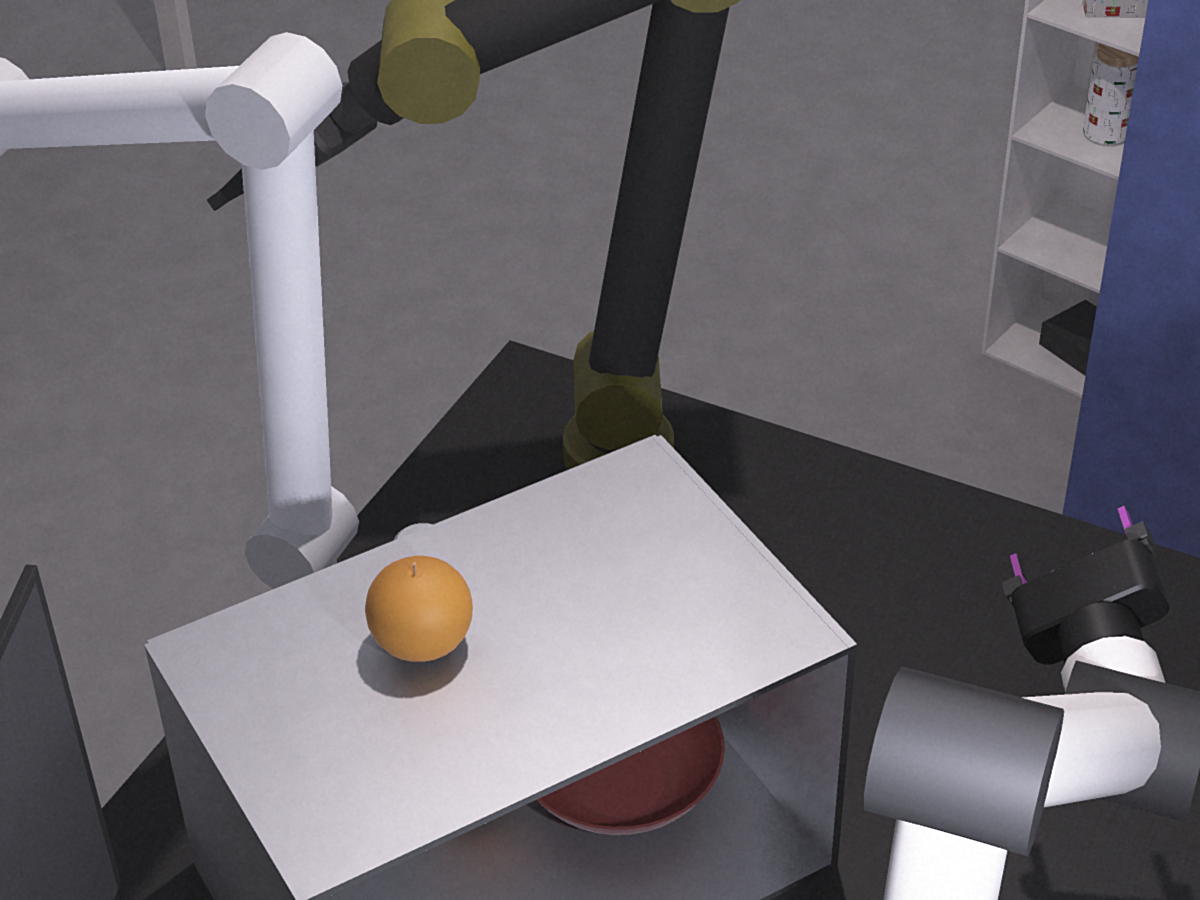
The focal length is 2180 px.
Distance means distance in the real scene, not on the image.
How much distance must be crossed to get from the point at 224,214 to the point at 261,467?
70.0 centimetres

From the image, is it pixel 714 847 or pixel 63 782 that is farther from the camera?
pixel 714 847

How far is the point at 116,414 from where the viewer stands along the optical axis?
3.51 m

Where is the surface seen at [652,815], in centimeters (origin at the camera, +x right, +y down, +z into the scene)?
(4.6, 32.2, 192.2)

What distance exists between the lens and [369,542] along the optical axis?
7.246 feet

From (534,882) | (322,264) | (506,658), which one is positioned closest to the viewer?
(506,658)

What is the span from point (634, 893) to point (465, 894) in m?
0.14

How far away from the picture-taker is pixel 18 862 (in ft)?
4.89

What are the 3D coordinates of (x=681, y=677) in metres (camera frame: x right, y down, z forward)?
(0.063, 0.176, 1.686)

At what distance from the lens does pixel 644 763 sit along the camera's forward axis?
6.460 ft

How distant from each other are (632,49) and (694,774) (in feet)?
8.59

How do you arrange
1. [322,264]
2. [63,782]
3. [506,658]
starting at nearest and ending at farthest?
[63,782], [506,658], [322,264]

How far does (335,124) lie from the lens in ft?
6.47

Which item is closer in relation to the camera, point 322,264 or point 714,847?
point 714,847

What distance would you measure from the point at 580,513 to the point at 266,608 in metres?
0.27

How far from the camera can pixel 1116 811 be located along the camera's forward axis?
1933 millimetres

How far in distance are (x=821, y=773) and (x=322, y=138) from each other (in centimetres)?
70.9

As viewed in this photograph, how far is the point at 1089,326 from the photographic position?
3.55 meters

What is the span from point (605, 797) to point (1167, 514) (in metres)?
1.25

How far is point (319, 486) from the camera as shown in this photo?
1.87m

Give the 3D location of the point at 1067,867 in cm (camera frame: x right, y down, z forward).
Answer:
(40.5, 36.1, 188.8)

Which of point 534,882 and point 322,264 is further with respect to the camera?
point 322,264

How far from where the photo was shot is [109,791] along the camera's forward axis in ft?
9.60
